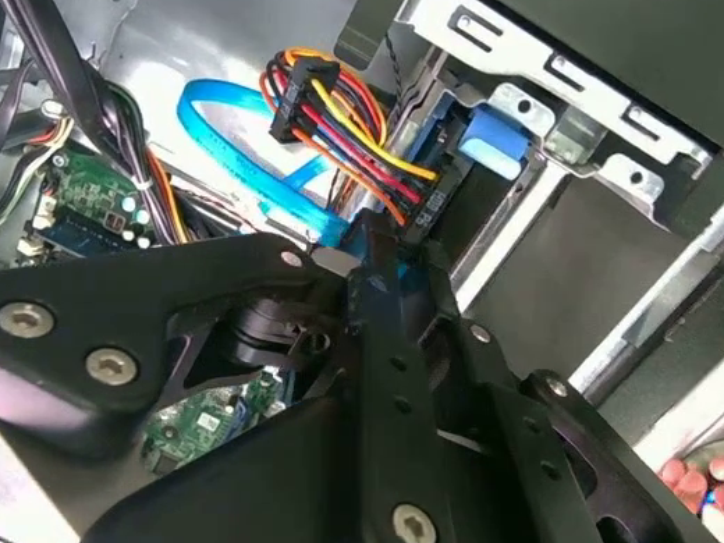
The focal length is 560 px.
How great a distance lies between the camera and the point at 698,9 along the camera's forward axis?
0.383 ft

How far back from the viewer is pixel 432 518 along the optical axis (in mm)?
64

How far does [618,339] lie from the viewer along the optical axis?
6.09 inches

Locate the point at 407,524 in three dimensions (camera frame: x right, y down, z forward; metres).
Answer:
(0.005, 0.029, 0.063)

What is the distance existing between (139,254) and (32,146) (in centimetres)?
25.8

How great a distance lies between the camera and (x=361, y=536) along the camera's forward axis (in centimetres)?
5.9

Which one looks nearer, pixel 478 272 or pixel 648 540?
pixel 648 540

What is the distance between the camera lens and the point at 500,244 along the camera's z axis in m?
0.158

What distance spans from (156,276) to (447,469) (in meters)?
0.054

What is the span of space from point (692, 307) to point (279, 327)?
0.352ft

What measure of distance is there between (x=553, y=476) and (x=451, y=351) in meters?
0.038

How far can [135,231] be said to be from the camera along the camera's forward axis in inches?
12.05

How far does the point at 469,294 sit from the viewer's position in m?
0.165

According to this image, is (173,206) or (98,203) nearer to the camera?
(173,206)

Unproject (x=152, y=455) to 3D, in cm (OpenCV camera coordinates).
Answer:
(-14.6, 12.9, 38.0)

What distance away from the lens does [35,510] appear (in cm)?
6.3

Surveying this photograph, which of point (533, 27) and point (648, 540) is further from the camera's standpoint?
point (533, 27)
